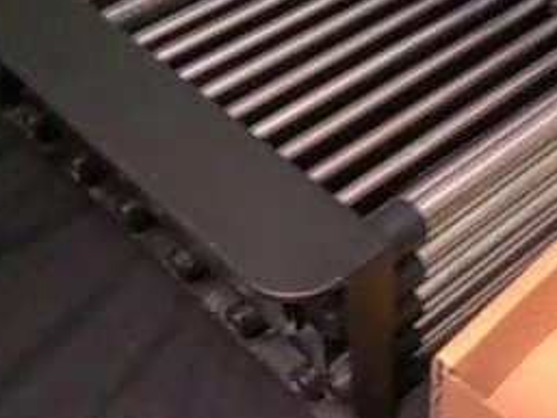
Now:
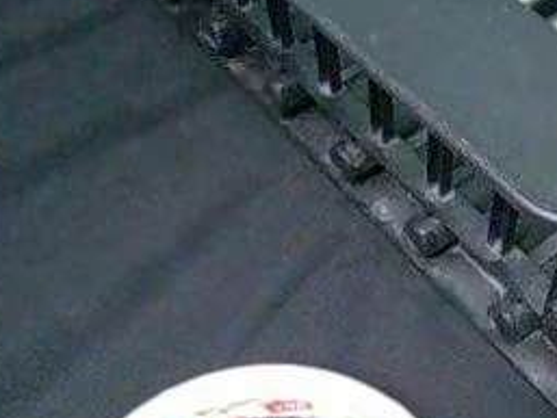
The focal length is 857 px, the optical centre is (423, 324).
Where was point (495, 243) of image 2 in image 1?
[291, 321]
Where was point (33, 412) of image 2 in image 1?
out of view
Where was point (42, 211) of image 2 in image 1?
out of view
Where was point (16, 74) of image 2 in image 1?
out of view
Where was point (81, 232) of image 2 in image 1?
out of view
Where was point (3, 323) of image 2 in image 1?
out of view
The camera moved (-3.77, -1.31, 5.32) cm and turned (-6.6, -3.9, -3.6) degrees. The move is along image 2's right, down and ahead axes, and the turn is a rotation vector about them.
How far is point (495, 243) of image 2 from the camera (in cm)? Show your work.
Same point in image 1: (291, 321)
Lens distortion: small
Corrected for the turn = (291, 321) rotated by (6.6, 3.9, 3.6) degrees = (353, 216)
Disparity in x = 353 − 495 = -142 px
Pixels from centre = 353 − 423 = -70 px
Depth = (focal length × move right − pixels from centre × move ahead) / disparity = (857 × (-3.77) − (-70) × 5.32) / (-142) = (-3230.89 − (-372.4)) / (-142) = -2858.49 / (-142) = 20.1 cm
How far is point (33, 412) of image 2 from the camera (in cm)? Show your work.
Same point in image 1: out of view, so can't triangulate
Depth ≈ 20.4 cm
